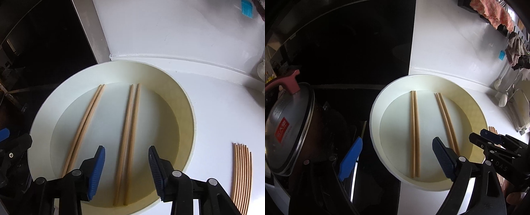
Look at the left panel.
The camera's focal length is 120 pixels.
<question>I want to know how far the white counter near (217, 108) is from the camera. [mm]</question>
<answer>Roughly 241mm</answer>
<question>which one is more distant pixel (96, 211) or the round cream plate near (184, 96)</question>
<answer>The round cream plate near (184, 96)</answer>
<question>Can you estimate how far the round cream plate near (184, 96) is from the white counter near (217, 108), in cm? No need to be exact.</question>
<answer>Roughly 14cm</answer>
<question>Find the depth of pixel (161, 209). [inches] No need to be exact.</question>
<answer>Roughly 6in</answer>
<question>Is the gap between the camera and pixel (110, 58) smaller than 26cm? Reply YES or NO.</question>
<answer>NO</answer>
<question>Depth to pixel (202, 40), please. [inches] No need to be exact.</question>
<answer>Roughly 10in</answer>
